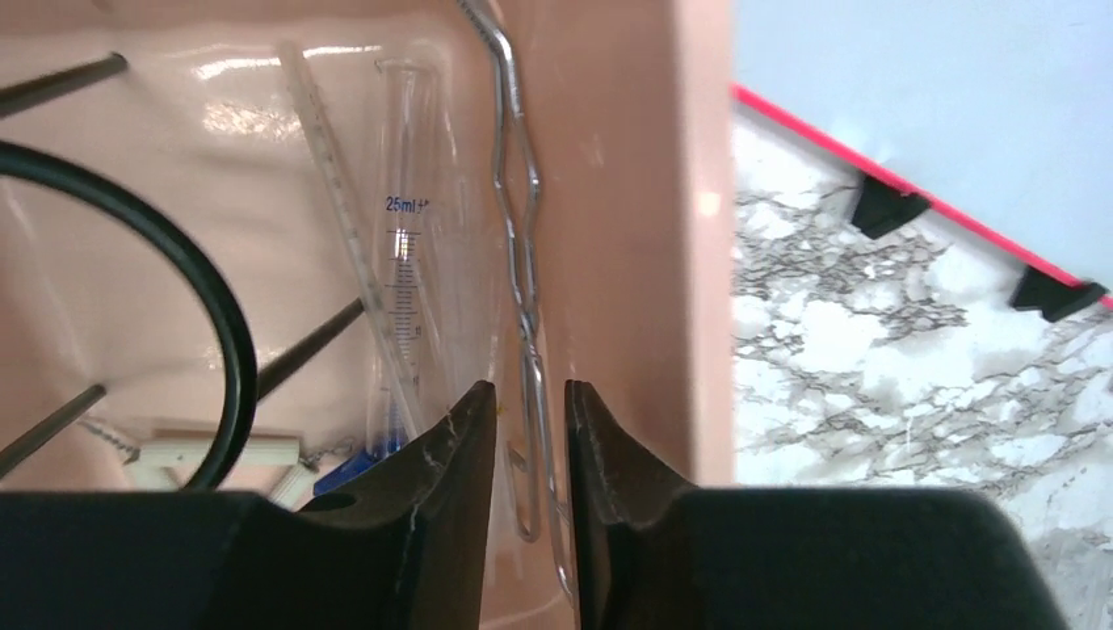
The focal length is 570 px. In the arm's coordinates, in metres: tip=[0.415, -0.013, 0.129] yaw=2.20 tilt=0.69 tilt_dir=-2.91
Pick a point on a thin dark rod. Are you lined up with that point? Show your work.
Thin dark rod: pixel (33, 92)
Where the gripper would land if lowered straight down: (479, 324)
Error right in the image ≈ -0.139 m
Error up in the image ≈ 0.083 m
Image right, in the arm's axes = (cos(yaw), sin(yaw)) = (cos(2.20), sin(2.20)) = (-0.589, 0.808)
Image up, in the arm's axes = (-sin(yaw), cos(yaw)) = (-0.808, -0.589)
Move = error right × image right + error up × image up = -0.139 × (-0.589, 0.808) + 0.083 × (-0.808, -0.589) = (0.015, -0.161) m
Goal = tip + move = (0.415, -0.013) + (0.015, -0.161) = (0.430, -0.174) m
Length of the move = √(0.015² + (-0.161)²) = 0.162 m
Lined up (within 0.02 m)? 0.162 ≥ 0.02, so no
